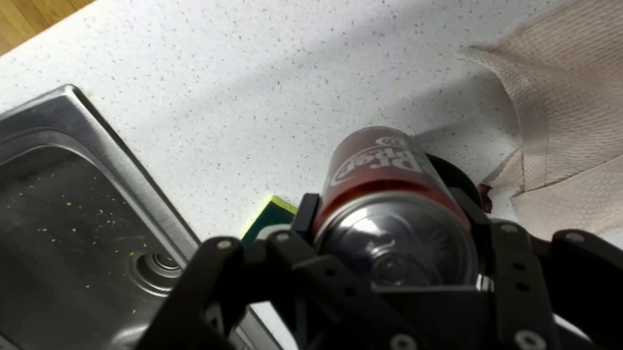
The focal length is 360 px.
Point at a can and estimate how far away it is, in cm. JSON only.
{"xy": [392, 222], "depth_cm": 12.3}
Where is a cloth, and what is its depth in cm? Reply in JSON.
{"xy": [555, 62], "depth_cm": 27.1}
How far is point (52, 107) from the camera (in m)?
0.330
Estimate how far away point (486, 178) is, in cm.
33.0
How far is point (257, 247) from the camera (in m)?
0.122
